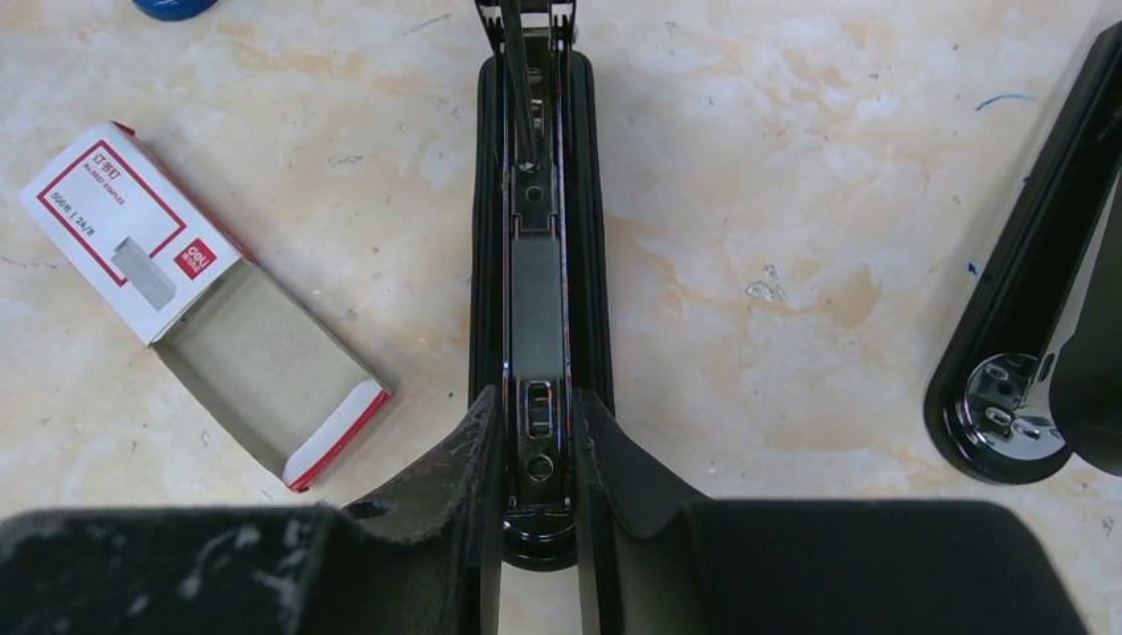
Give me the width of the box at (270, 373), please. Tell me briefly.
The breadth of the box at (270, 373) is about 0.040 meters.
Depth estimate for the box at (270, 373), please. Use a full sentence.
From where the picture was taken, the box at (270, 373) is about 0.174 meters away.
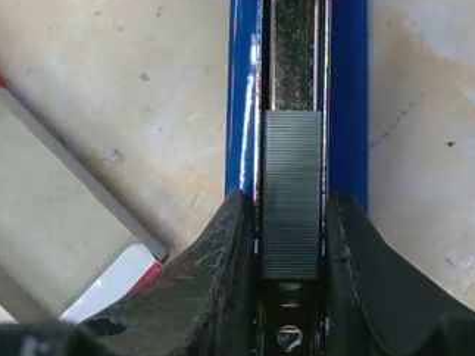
Give me the width of the grey staple strip at (290, 125), please. Use a full sentence.
The breadth of the grey staple strip at (290, 125) is about 0.012 meters.
Depth estimate for the grey staple strip at (290, 125), please. Use a full sentence.
From where the picture was taken, the grey staple strip at (290, 125) is about 0.130 meters away.
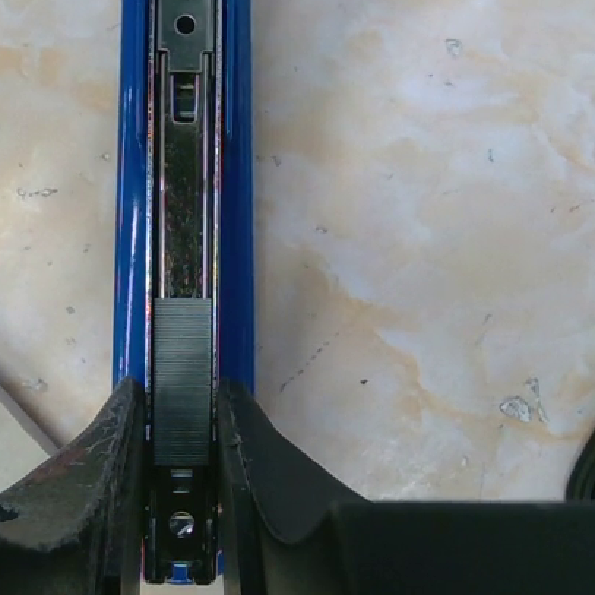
Depth estimate for the grey staple strip at (182, 342), please. Use a full sentence.
From where the picture was taken, the grey staple strip at (182, 342) is about 0.130 meters away.
